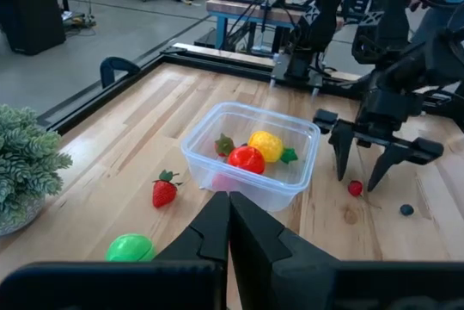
To reach the red tomato located at x=246, y=158, the small red berry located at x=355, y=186 would have to move horizontally in the image, toward the left.
Sideways direction for the strawberry located at x=164, y=193 to reach alignment with the gripper, in image terms: right.
